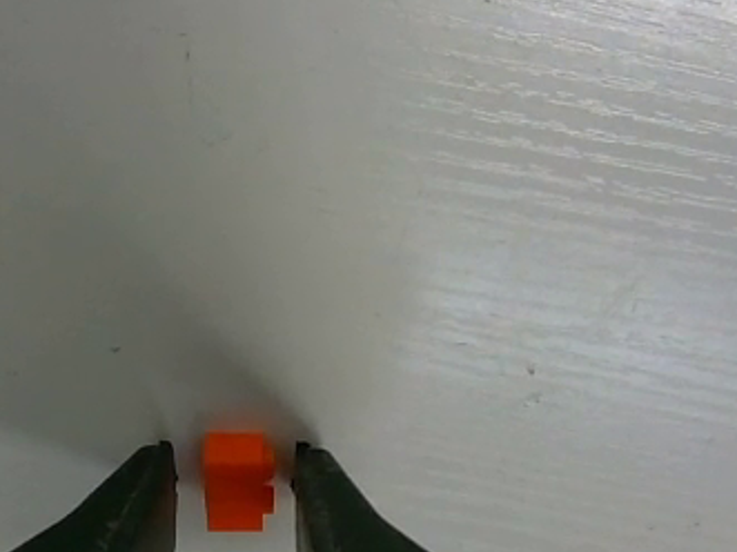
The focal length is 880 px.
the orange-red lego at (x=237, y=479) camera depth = 5.4 in
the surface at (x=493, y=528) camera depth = 6.1 in
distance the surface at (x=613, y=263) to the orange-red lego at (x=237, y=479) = 2.6 in
